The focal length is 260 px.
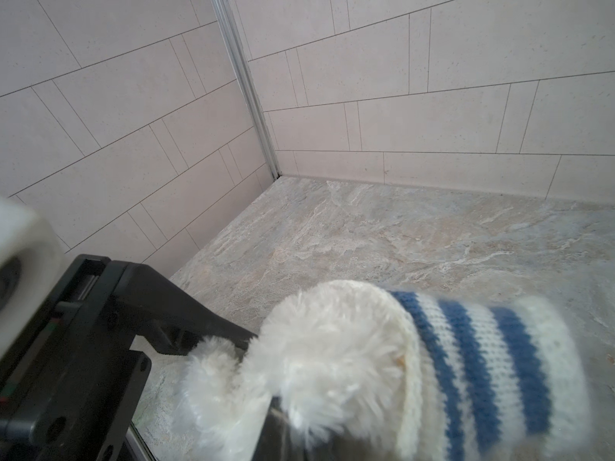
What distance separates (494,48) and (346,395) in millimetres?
616

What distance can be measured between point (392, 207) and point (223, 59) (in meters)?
0.610

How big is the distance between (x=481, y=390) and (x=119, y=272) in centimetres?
14.3

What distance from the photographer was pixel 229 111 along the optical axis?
793 millimetres

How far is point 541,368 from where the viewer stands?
0.238 ft

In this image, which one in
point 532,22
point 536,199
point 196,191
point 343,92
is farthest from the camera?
point 196,191

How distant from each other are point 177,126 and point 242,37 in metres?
0.303

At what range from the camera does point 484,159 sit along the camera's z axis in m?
0.588

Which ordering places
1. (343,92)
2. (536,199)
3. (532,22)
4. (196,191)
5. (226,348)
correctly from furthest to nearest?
1. (196,191)
2. (343,92)
3. (536,199)
4. (532,22)
5. (226,348)

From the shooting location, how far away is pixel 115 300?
0.345ft

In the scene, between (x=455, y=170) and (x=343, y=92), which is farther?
(x=343, y=92)

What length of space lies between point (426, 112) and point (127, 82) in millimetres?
672

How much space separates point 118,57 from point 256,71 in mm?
350

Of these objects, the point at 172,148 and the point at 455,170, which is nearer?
the point at 455,170

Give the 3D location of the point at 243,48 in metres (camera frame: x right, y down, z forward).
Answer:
(-0.190, -0.484, 0.766)

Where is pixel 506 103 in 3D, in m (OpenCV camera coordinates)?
(0.363, -0.216, 0.521)

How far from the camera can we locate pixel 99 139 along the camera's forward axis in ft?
1.819

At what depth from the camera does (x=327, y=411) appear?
0.068m

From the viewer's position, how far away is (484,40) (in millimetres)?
490

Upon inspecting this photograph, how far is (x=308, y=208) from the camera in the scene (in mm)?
729

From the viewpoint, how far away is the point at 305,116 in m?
0.778

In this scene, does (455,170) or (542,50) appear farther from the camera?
(455,170)

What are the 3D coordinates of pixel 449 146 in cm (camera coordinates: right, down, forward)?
(31.2, -17.1, 61.3)
